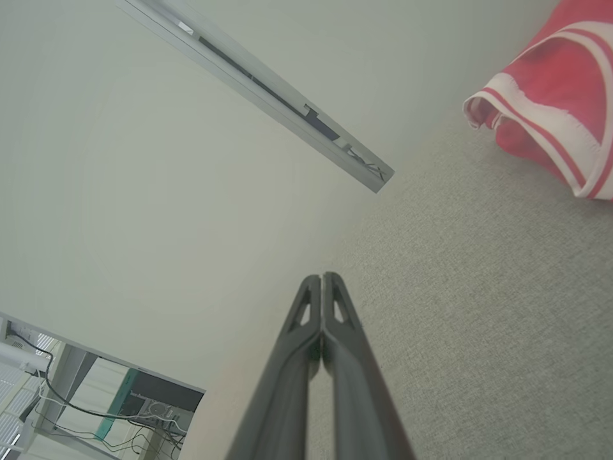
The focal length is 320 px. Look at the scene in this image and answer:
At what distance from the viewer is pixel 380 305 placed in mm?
302

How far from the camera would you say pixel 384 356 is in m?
0.259

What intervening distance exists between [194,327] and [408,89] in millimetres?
903

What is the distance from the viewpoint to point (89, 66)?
0.676 m

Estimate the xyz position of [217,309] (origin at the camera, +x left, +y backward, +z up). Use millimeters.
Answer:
(281, -965, -247)

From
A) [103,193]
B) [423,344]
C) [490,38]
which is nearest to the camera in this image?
[423,344]

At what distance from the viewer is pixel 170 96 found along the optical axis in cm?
70.4

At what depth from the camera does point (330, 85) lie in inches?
27.07

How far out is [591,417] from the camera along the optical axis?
13.4 cm

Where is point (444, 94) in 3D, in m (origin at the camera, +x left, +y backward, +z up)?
(-0.292, -0.684, 0.289)

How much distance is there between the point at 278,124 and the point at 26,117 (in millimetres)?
563

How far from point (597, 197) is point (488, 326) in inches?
3.83

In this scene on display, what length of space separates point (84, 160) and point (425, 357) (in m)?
0.861

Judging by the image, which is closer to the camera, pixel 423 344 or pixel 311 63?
pixel 423 344

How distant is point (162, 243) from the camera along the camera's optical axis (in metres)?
0.866

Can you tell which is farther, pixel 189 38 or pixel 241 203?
pixel 241 203

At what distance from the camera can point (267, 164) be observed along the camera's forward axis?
76.5 centimetres

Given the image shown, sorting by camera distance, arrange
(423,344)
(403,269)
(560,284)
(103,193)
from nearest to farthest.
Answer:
(560,284), (423,344), (403,269), (103,193)

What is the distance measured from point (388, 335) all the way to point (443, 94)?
606mm

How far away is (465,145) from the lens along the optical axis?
33.5 centimetres

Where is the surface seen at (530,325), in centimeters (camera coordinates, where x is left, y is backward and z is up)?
(-13.3, -17.7, -5.7)

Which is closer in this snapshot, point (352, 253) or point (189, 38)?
point (352, 253)

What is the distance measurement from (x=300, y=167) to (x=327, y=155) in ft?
0.229
